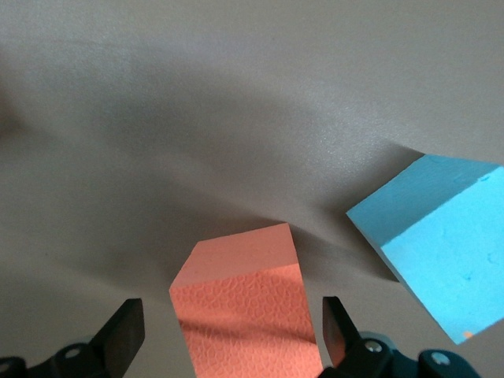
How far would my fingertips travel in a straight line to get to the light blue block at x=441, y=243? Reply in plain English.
The light blue block at x=441, y=243 sits 104mm from the gripper's fingertips.
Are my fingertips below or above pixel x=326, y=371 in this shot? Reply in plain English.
In the shot, the fingertips are above pixel x=326, y=371.
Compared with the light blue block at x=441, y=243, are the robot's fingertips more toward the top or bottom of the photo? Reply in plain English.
The robot's fingertips are nearer the bottom of the photo than the light blue block at x=441, y=243.
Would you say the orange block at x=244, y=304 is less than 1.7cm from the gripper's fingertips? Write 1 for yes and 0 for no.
0
